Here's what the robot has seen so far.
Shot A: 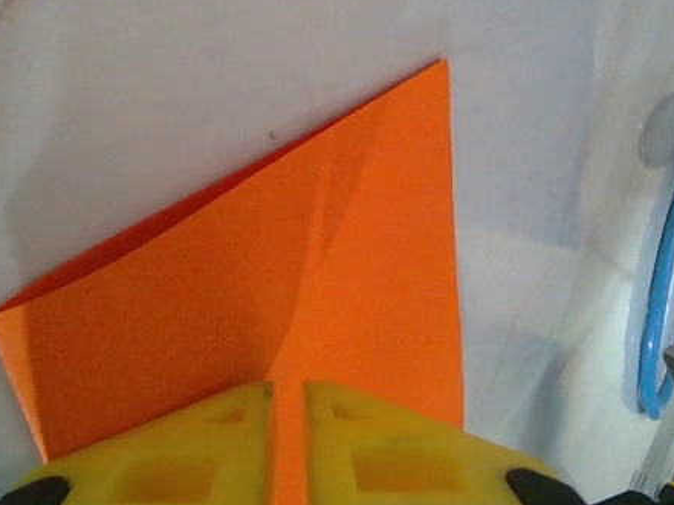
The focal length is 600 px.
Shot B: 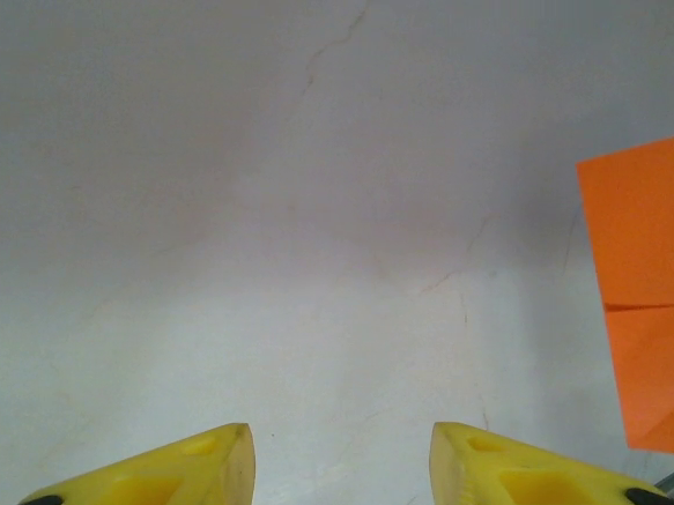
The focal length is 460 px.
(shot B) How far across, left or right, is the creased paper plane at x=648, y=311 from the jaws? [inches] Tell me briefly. Something like 7.7 inches to the right.
